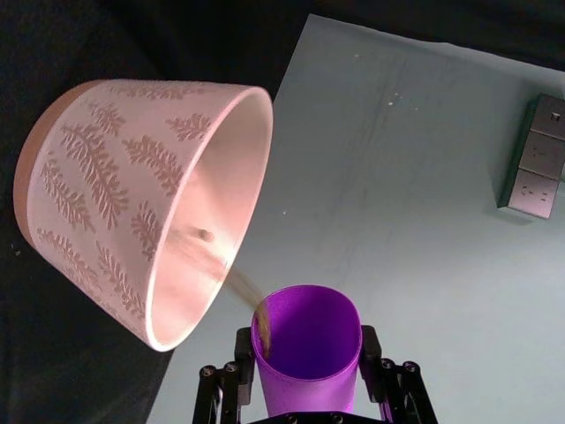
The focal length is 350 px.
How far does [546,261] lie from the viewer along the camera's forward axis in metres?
0.726

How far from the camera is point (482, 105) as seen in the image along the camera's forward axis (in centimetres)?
77.0

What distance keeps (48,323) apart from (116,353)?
4.56 inches

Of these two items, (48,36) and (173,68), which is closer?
(48,36)

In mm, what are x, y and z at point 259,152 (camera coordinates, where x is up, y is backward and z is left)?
(38, -218, 14)

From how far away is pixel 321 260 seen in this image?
74.9cm

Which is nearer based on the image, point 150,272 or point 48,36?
point 150,272

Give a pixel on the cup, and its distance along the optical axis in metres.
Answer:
(308, 354), 0.175 metres

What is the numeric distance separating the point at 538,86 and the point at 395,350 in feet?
2.169

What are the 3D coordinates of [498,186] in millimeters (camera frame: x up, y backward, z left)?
(56, -747, -469)

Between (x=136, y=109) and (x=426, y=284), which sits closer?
(x=136, y=109)

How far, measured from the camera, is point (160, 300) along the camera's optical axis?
0.621 feet

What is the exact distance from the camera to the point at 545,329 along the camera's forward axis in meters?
0.711

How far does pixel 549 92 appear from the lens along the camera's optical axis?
76.5cm

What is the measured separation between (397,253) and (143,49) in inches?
26.09

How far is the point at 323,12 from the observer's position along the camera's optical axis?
0.775 m

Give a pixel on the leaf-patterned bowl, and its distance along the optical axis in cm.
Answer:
(142, 195), 11.5 cm

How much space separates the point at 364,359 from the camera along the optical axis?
147mm

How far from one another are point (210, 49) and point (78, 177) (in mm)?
187
